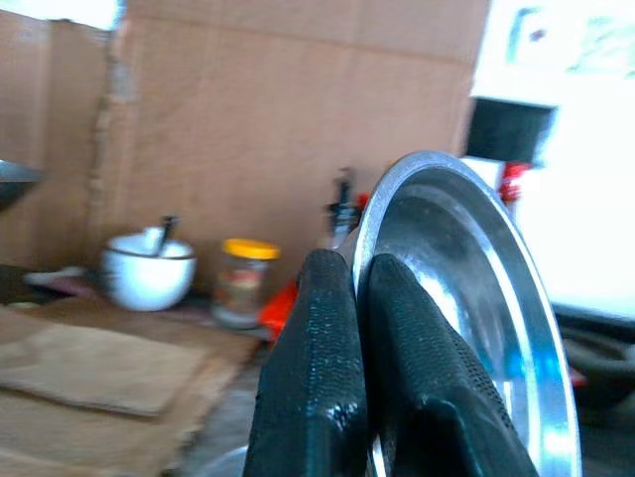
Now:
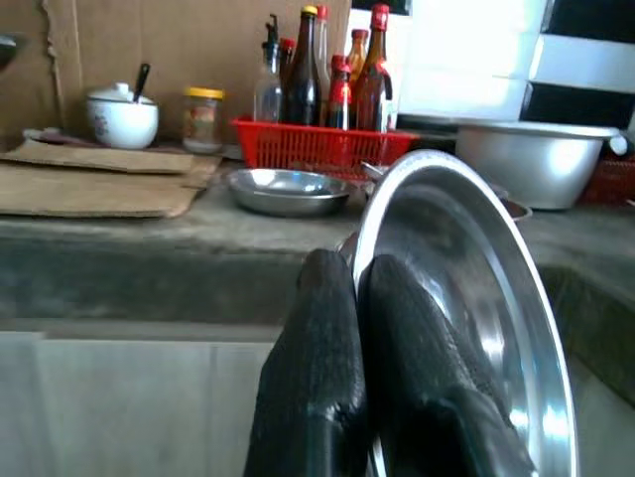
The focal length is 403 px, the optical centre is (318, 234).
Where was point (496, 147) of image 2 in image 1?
out of view
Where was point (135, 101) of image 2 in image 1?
[157, 256]
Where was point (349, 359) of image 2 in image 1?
on the gripper
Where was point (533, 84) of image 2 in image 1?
out of view
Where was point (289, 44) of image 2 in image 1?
hidden
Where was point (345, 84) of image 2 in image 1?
hidden
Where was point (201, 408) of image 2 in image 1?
out of view
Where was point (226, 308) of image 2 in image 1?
out of view
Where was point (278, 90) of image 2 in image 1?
hidden
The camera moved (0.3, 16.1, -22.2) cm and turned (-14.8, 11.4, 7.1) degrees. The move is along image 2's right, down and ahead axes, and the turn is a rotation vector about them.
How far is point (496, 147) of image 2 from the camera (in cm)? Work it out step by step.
Match in image 1: out of view, so can't triangulate
Depth ≈ 57.7 cm
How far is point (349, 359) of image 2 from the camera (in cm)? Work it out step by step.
Match in image 1: it moves with the camera, so can't triangulate
Depth ≈ 6.0 cm
